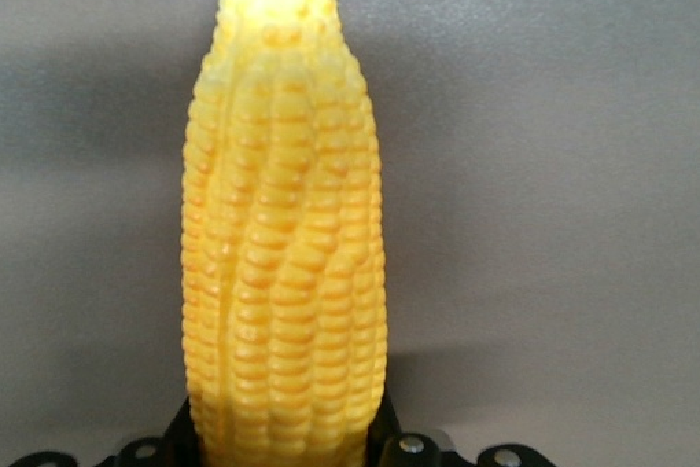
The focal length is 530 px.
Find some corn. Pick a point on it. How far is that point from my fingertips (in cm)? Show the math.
Where the fingertips would meet: at (292, 397), depth ≈ 16.4 cm
Corn: at (283, 257), depth ≈ 10.3 cm
Ahead = object depth − fingertip depth = 10.3 − 16.4 = -6.1 cm
Right of the fingertips ≈ 0.2 cm
Down from the fingertips ≈ -4.9 cm
Distance = √(ahead² + right² + down²) = √((-6.1)² + 0.2² + (-4.9)²) = 7.8 cm
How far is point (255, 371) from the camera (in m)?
0.107
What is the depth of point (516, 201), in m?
0.141
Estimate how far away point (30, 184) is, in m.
0.138
